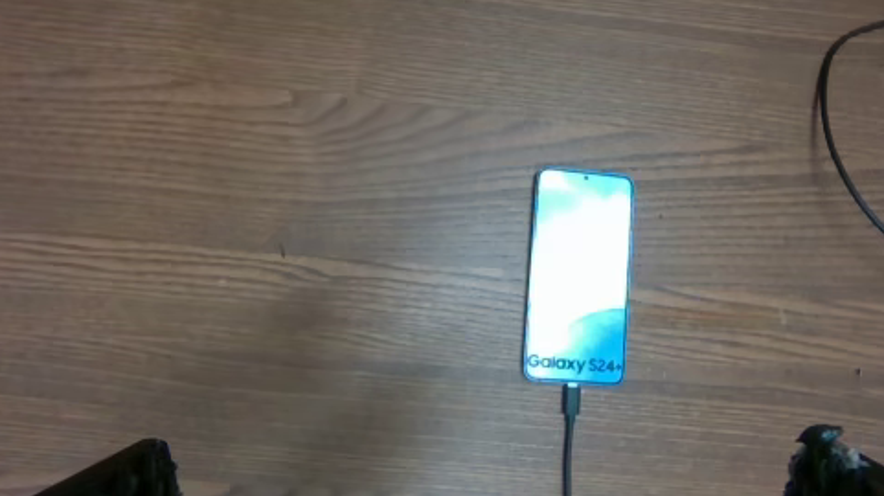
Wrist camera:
the phone at column 581, row 230 - width ... 7.5 centimetres.
the phone at column 581, row 230 length estimate ... 15.7 centimetres.
the phone at column 581, row 230 depth estimate ... 44.8 centimetres.
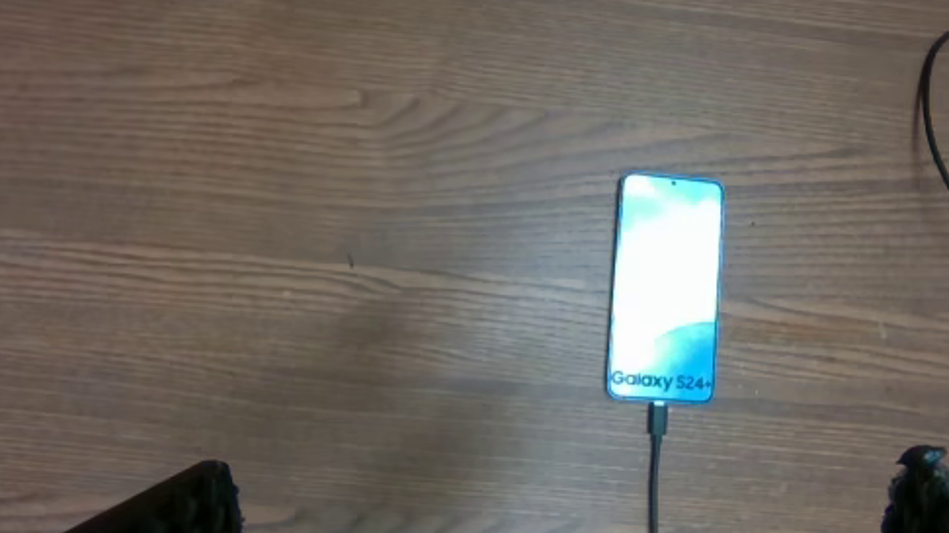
the phone at column 668, row 235 depth estimate ... 44.8 centimetres.
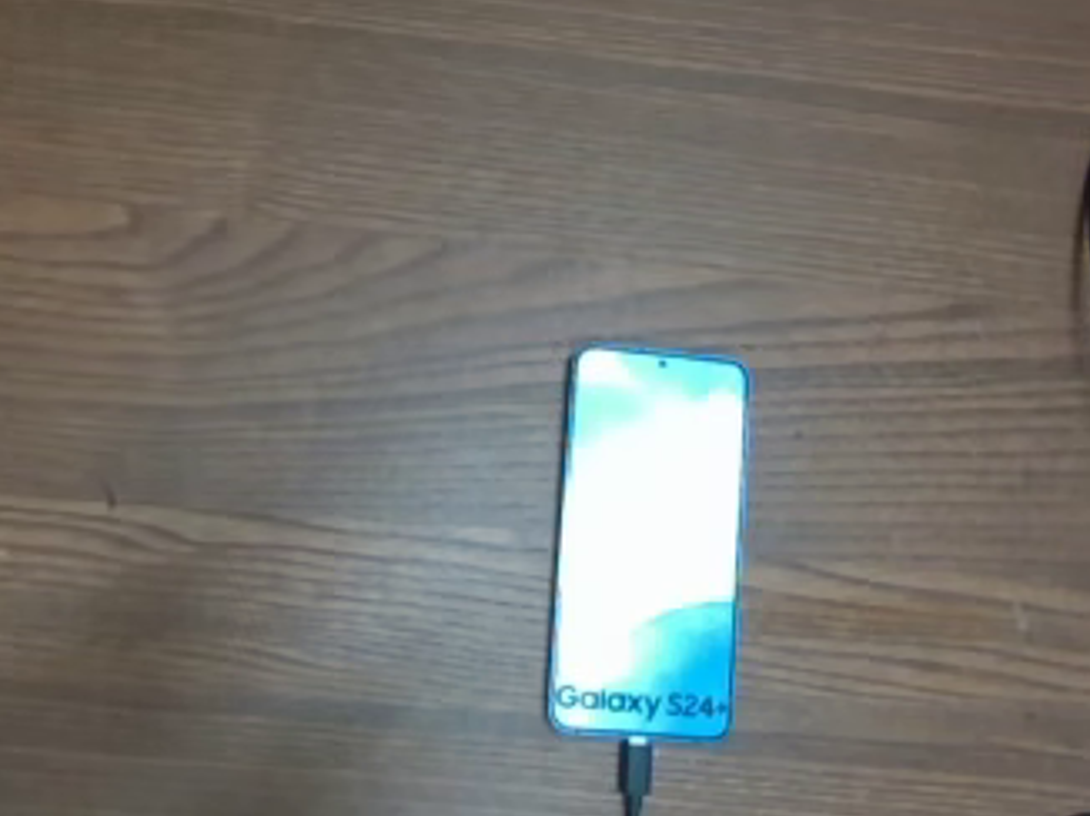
the phone at column 653, row 469 depth estimate ... 44.8 centimetres.
